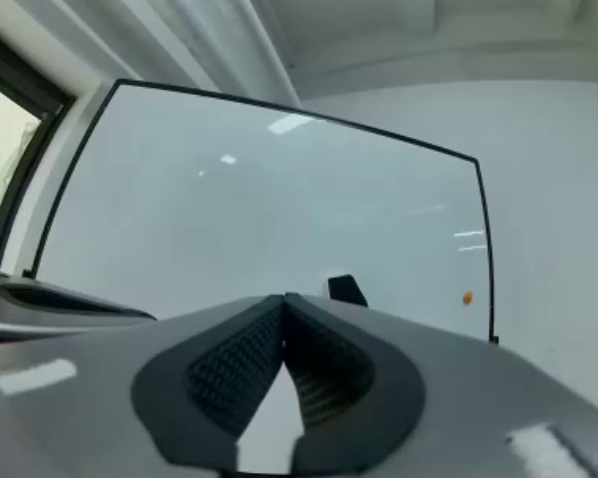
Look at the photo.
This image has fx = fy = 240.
pixel <183, 89> distance to camera ... 52.4 centimeters
pixel <283, 160> distance to camera ... 56.3 centimeters
pixel <98, 229> distance to camera ... 43.7 centimeters
pixel <194, 74> distance to camera ... 79.2 centimeters
pixel <125, 262> distance to camera ... 44.6 centimeters
pixel <482, 153> distance to camera ... 106.0 centimeters
pixel <392, 79> depth estimate ... 154.0 centimeters
real distance pixel <482, 153> to pixel <392, 79> ... 97.5 centimeters
